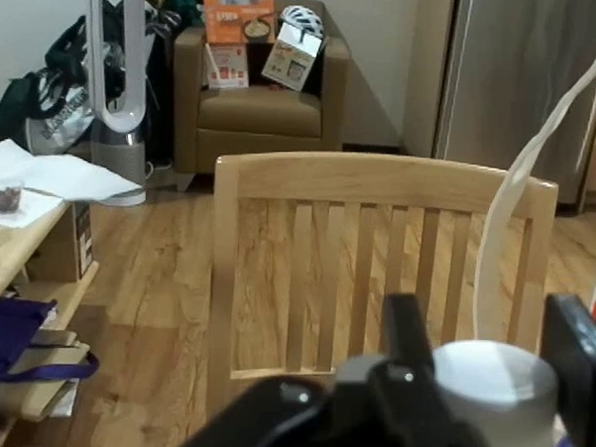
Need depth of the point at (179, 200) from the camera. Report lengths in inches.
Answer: Around 124.6 inches.
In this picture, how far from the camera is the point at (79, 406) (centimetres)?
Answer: Around 176.4 centimetres.
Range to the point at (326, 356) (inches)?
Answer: Around 40.4 inches.
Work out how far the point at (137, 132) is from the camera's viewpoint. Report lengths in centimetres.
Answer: Around 290.8 centimetres.
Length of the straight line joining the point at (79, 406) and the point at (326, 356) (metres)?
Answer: Around 0.961 metres.
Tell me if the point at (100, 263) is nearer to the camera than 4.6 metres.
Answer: Yes.
